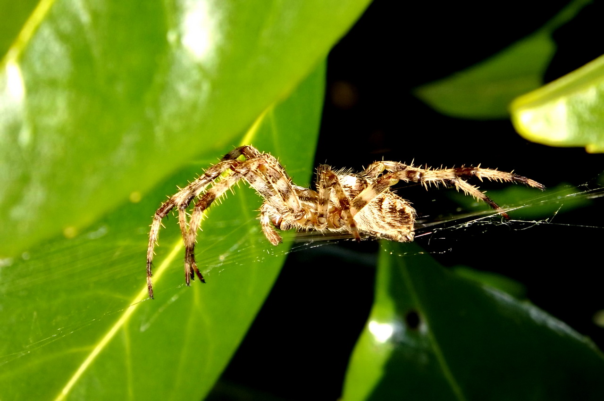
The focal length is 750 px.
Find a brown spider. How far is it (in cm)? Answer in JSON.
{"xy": [316, 206], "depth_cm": 6.1}
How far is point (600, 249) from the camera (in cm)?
5.7
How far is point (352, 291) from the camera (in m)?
0.07
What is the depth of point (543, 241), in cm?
5.8
